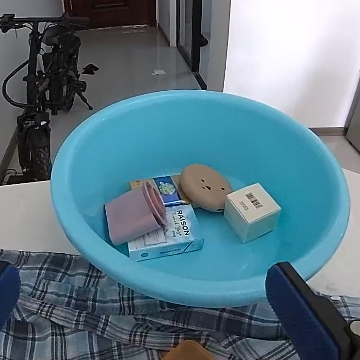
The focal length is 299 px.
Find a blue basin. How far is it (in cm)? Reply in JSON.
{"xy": [95, 141], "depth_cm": 34.5}
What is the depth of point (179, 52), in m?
2.901
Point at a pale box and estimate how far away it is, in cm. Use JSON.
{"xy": [253, 211], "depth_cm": 32.9}
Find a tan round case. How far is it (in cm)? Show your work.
Pixel: (204, 187)
Edges: (183, 169), (225, 205)
Span in the image = sqrt((225 - 183)^2 + (205 - 169)^2) = 55 px
Actual span: about 7.2 cm
Depth = focal length * actual span / span in the image = 299 * 7.2 / 55 = 39.1 cm
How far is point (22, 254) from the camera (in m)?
0.347
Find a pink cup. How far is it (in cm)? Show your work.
Pixel: (129, 221)
Edges: (107, 222), (162, 200)
Span in the image = sqrt((162 - 107)^2 + (222 - 200)^2) = 59 px
Actual span: about 6.9 cm
Depth = focal length * actual span / span in the image = 299 * 6.9 / 59 = 35.0 cm
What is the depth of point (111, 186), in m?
0.374
